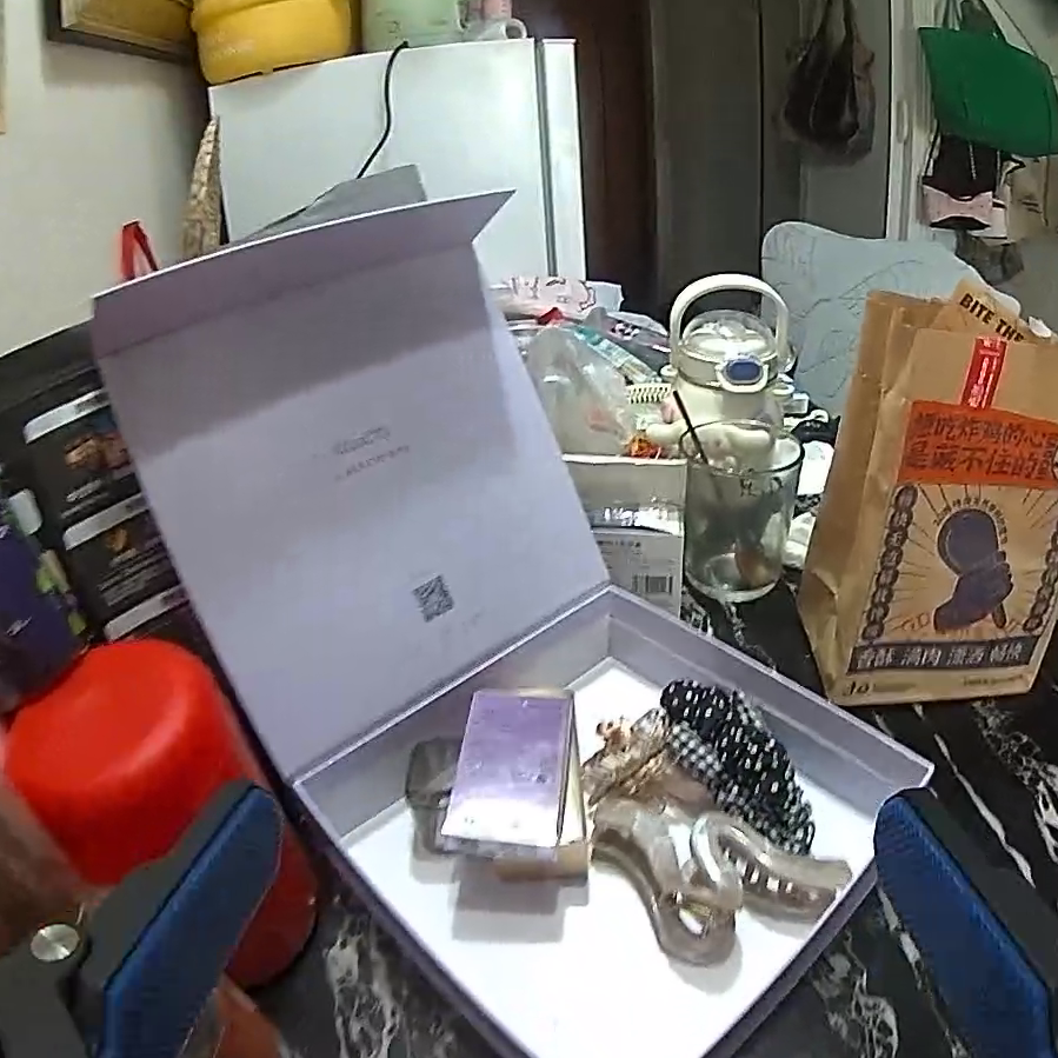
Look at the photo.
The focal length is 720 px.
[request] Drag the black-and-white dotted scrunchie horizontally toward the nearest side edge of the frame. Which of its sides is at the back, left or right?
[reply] left
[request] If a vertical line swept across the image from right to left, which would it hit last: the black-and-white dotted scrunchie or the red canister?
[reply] the red canister
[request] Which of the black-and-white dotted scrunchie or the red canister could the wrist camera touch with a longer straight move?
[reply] the black-and-white dotted scrunchie
